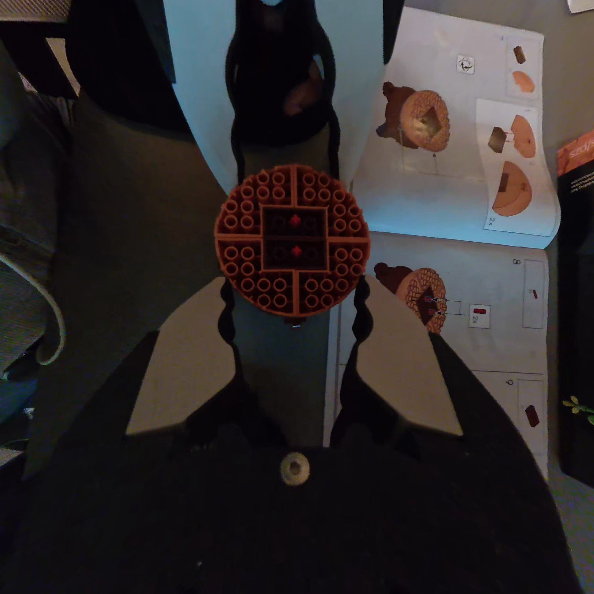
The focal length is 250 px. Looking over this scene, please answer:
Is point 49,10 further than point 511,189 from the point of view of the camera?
Yes

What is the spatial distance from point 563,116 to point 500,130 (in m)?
0.065

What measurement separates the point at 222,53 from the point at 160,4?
0.077ft

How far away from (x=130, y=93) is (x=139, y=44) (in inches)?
1.26

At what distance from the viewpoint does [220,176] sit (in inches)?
5.07

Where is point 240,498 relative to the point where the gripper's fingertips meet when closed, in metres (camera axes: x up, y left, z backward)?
(-0.047, 0.009, 0.098)

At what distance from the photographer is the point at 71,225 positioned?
0.168 metres

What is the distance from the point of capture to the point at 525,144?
21.1 cm

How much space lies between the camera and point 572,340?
190mm

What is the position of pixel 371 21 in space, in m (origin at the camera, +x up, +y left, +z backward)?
(0.108, -0.029, -0.097)

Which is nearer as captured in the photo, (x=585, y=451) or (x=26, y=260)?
(x=26, y=260)

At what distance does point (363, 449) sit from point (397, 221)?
0.175 meters

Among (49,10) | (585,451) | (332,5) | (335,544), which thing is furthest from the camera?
(49,10)

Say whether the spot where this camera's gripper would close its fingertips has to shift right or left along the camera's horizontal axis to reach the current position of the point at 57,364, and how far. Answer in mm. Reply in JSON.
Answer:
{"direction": "left", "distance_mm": 153}

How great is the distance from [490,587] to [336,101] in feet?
0.493

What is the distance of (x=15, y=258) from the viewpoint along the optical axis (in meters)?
0.141

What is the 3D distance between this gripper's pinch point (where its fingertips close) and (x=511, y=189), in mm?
194

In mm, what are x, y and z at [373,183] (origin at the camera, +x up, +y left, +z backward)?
(85, -57, -187)

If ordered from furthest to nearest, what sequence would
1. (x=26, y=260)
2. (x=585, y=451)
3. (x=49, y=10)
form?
1. (x=49, y=10)
2. (x=585, y=451)
3. (x=26, y=260)

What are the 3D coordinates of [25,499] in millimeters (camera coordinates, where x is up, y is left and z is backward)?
(-112, 150, -138)

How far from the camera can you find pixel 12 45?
0.281m

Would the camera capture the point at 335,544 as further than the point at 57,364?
No

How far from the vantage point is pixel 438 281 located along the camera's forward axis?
0.193 m

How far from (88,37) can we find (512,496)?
29.8 centimetres

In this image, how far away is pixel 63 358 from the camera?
0.161 m

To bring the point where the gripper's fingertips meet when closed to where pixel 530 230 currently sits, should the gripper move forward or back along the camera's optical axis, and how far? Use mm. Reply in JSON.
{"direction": "forward", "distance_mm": 52}

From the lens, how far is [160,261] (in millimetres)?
173
